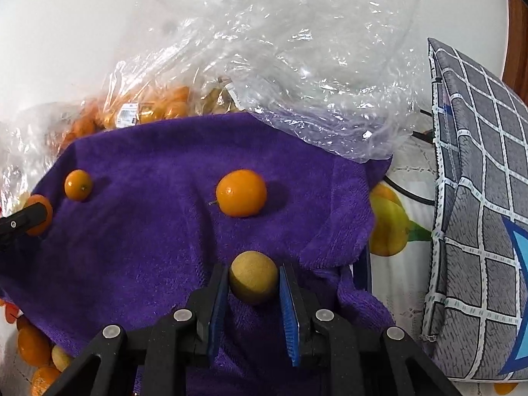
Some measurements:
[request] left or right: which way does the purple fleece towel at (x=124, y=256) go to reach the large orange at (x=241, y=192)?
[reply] right
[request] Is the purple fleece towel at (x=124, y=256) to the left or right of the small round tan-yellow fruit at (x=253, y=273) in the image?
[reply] left
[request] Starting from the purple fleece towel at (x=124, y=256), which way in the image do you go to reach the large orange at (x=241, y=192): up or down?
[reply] up
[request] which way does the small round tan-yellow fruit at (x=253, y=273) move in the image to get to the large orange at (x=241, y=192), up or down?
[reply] up
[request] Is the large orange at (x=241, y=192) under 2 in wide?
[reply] yes
